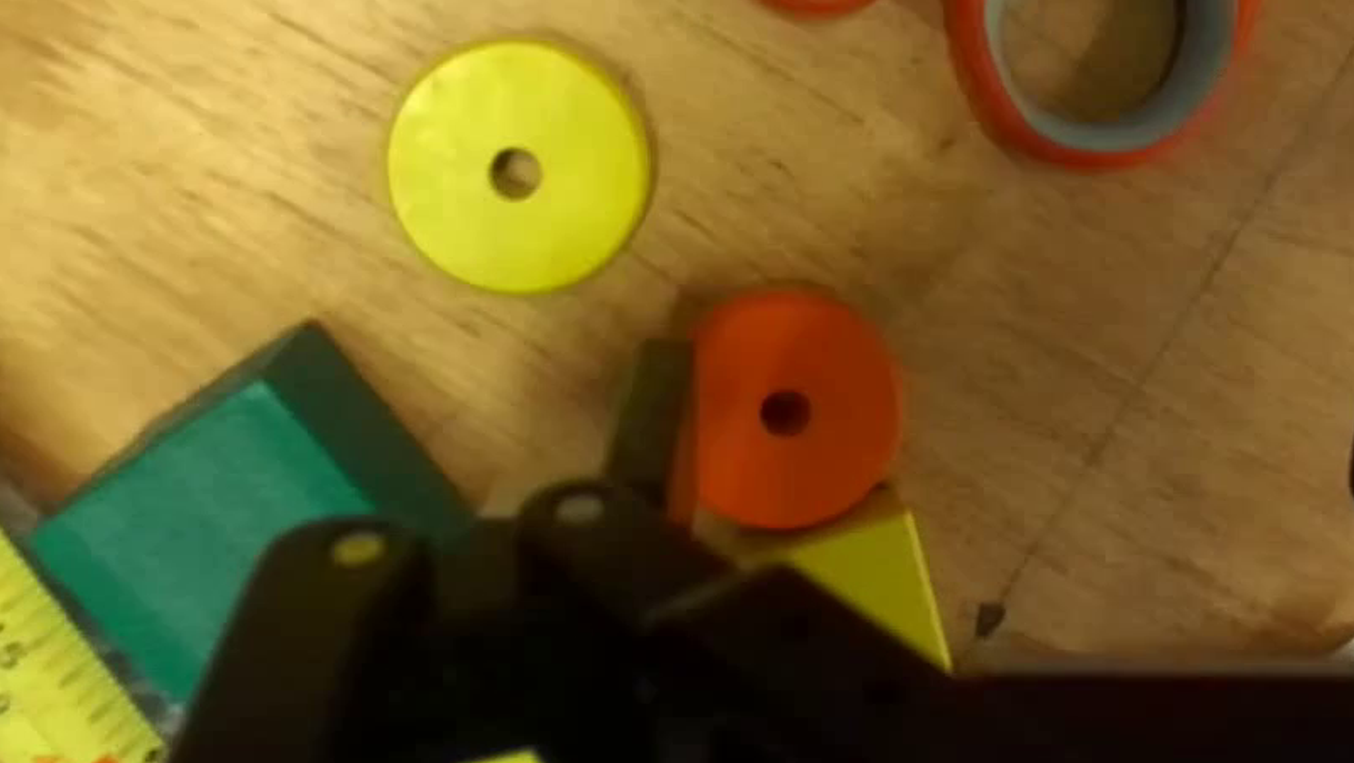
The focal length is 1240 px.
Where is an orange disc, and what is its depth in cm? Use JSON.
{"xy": [798, 379], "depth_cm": 18.5}
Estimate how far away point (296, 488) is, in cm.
16.0
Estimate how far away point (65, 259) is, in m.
0.178
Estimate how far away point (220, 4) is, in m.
0.174
